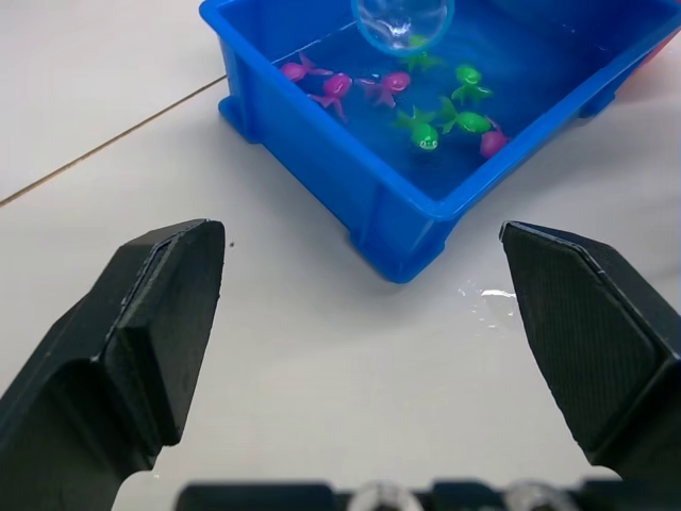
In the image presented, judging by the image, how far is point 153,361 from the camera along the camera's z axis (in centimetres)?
6.1

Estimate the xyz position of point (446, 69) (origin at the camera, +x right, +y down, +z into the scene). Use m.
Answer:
(0.080, -0.134, 0.306)

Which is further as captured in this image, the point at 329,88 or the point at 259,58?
the point at 329,88

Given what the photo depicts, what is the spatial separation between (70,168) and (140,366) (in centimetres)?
26.6

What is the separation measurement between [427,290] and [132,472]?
203mm

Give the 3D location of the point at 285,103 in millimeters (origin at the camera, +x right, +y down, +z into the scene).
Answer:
(-28, -80, 227)

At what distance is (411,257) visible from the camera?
0.758ft

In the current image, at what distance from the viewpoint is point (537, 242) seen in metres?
0.085

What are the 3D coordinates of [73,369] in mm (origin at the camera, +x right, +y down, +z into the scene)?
(-34, 15, 54)

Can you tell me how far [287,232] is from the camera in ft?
0.856

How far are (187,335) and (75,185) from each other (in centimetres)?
24.5

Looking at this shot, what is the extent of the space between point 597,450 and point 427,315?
0.175 metres

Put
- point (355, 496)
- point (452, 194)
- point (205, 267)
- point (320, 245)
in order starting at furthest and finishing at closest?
point (320, 245) > point (452, 194) > point (205, 267) > point (355, 496)

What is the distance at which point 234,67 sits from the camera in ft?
0.803

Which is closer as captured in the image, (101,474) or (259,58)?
(101,474)

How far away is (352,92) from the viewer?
0.293 metres

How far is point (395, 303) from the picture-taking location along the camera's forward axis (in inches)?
9.60

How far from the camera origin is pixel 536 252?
8.5 cm

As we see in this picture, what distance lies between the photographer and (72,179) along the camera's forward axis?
0.268 meters

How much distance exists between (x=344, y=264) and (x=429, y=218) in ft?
0.251

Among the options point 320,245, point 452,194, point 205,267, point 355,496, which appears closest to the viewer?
point 355,496

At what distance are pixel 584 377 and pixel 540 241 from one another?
0.028 meters
